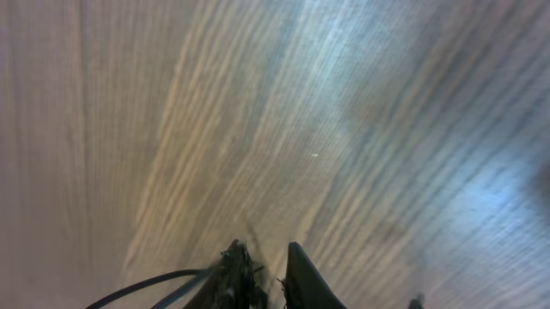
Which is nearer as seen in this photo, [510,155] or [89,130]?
[510,155]

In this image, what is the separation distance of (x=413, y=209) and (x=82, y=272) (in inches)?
19.75

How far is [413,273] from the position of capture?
0.748 ft

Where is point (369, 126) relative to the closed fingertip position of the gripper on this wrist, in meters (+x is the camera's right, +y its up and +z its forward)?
(0.070, 0.054, 0.105)

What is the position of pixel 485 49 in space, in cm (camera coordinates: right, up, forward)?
(12.4, 6.0, 16.0)

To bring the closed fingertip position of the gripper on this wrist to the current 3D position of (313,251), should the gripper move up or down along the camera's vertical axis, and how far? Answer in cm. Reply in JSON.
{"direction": "down", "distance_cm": 5.6}

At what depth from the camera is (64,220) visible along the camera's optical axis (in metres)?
0.409

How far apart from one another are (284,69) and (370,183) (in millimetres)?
109

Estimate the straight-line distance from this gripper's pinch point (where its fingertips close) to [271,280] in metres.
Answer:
0.220

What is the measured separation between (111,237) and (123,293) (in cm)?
10.9

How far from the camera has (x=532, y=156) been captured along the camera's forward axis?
0.558 feet

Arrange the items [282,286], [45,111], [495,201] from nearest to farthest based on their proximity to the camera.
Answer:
[495,201] < [282,286] < [45,111]

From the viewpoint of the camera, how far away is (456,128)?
18.0 cm

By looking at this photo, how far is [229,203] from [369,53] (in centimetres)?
18.2

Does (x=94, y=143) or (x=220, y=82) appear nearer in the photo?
(x=220, y=82)

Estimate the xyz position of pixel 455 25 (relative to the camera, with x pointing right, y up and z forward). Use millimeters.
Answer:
(107, 75, 161)

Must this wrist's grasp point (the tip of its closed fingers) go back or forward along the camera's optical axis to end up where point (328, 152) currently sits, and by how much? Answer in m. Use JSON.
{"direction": "forward", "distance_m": 0.123}

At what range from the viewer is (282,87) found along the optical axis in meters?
0.214

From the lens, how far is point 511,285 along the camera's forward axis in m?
0.202

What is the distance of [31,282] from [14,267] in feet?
0.154

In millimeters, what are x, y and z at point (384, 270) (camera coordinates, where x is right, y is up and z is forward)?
(96, -101, 237)

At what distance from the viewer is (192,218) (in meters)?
0.303

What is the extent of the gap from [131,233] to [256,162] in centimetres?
22.3

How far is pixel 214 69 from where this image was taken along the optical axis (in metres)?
0.230

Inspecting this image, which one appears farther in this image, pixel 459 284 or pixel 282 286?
pixel 282 286

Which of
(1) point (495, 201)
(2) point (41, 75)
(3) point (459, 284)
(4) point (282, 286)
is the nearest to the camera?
(1) point (495, 201)

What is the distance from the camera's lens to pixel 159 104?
0.866ft
